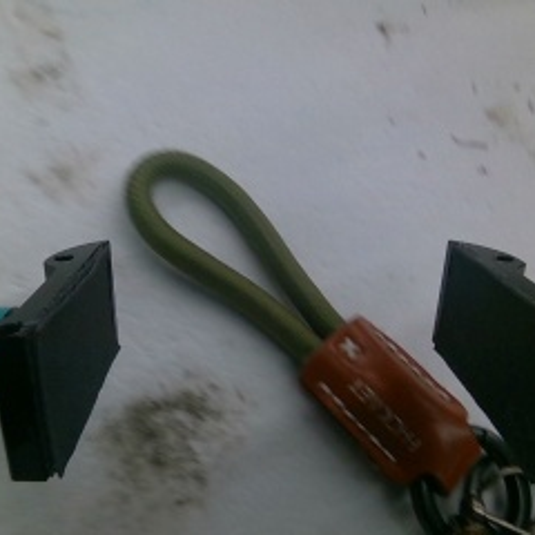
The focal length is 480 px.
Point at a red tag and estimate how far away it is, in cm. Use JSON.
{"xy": [386, 400], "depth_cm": 10.2}
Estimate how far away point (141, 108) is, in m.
0.143
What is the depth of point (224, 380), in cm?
11.2
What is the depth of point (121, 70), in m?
0.149
